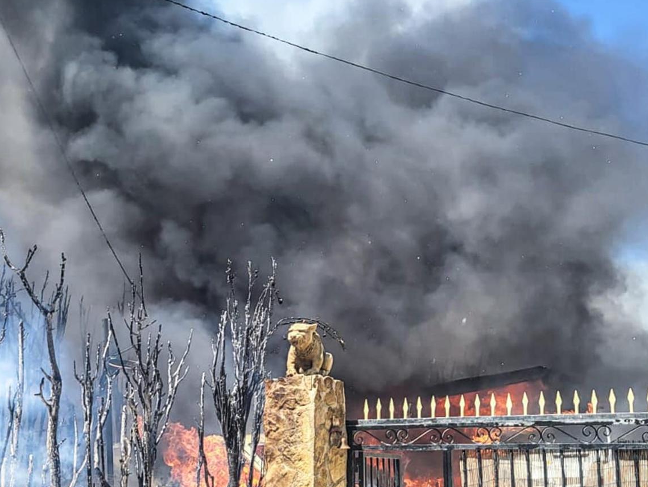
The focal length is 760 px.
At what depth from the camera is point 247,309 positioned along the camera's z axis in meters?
6.53

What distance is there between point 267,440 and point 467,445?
1.57 metres

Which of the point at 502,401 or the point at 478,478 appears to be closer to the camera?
the point at 478,478

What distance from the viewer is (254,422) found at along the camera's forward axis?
21.0 ft

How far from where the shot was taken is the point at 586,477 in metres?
5.66

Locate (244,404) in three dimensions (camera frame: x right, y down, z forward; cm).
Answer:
(-70, 140, 648)

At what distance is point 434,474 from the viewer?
51.9 feet

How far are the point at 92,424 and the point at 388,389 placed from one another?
12.1 m

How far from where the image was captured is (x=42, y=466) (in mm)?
10994

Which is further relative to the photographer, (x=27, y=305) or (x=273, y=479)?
(x=27, y=305)

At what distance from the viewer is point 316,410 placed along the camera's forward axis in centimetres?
593

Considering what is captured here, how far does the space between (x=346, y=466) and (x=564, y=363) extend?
543 inches

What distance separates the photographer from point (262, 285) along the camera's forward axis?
19.5m

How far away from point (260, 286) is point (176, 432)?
6226 mm

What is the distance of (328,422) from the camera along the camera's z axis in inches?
239

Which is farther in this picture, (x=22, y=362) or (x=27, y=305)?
(x=27, y=305)

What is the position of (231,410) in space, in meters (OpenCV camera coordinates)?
(-0.81, 1.46, 6.50)

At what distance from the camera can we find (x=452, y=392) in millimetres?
17670

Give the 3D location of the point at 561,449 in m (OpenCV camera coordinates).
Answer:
(1.72, 1.51, 5.67)

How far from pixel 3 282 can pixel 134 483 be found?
179 inches

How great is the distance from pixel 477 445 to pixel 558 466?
1.95 feet

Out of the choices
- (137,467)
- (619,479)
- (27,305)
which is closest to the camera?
(619,479)

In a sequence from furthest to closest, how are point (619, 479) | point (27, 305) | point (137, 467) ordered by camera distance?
1. point (27, 305)
2. point (137, 467)
3. point (619, 479)
